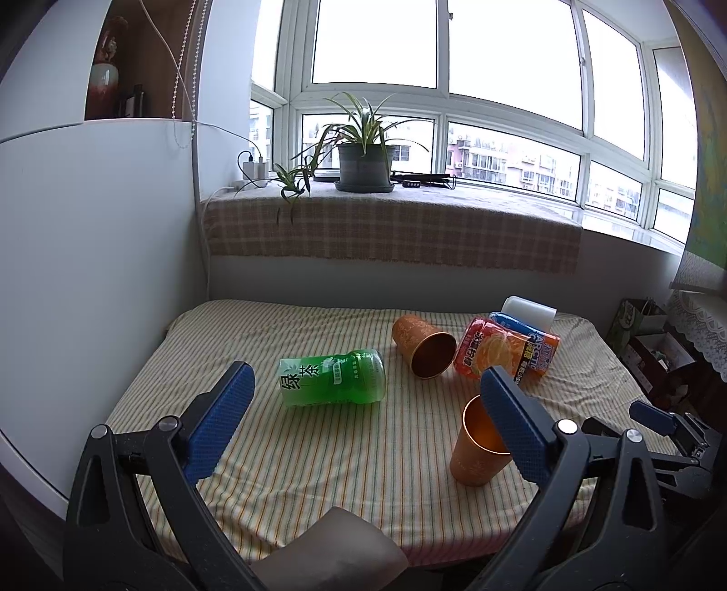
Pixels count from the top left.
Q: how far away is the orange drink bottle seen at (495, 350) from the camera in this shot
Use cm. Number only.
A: 31.6
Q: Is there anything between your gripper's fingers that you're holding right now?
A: No, I'm not holding anything; my fingers are open.
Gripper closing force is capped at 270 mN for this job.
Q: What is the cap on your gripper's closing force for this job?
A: My closing force is capped at 270 mN.
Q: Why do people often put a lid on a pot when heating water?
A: A lid keeps the heat in, so the water boils sooner.
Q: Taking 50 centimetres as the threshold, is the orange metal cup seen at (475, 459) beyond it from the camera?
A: No
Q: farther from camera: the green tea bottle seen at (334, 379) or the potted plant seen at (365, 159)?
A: potted plant
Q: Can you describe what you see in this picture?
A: Open gripper fingers reach over a striped cloth with a green bottle, two copper-coloured cups and some colourful containers on it, in front of a large window with a potted plant on the sill.
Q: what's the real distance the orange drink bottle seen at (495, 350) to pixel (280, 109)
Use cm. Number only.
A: 126.5
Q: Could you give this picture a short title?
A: Robot gripper over a bright window-side surface
